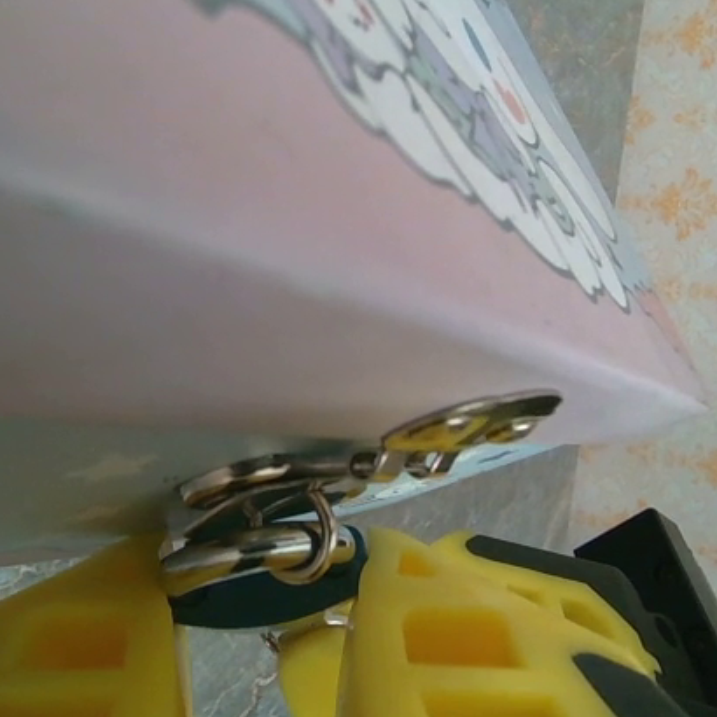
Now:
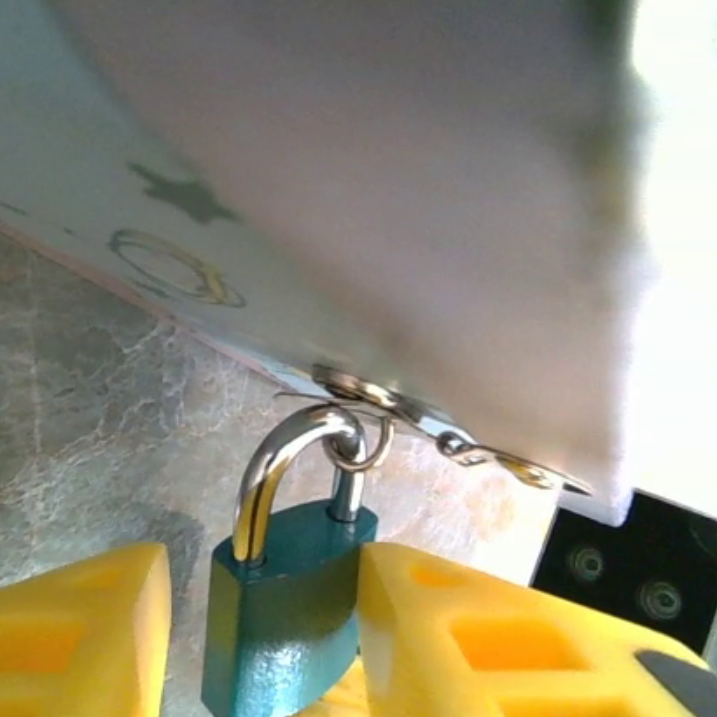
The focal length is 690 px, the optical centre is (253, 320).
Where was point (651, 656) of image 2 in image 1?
on the gripper
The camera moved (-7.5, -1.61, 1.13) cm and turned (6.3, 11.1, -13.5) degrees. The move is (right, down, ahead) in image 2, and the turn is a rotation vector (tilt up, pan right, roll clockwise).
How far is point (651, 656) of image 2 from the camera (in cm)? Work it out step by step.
Same point in image 1: it moves with the camera, so can't triangulate
Depth ≈ 6.2 cm
